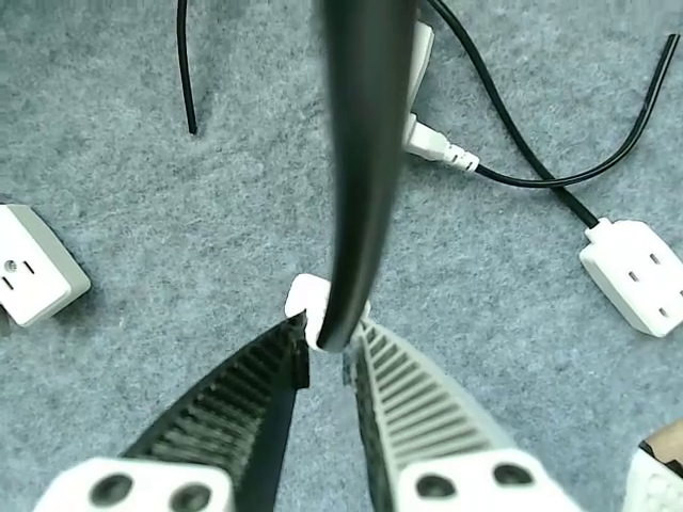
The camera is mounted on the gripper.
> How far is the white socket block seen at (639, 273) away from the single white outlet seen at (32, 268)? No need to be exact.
26 cm.
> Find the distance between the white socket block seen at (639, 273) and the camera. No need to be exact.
21 cm.
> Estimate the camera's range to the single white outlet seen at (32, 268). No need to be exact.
21 cm.
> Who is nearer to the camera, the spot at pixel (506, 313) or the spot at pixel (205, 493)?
The spot at pixel (205, 493).
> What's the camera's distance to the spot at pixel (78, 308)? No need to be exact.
23 cm.
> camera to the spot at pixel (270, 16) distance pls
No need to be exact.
21 cm.
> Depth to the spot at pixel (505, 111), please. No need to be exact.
22 cm.
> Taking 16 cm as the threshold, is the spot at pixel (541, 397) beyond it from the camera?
Yes.
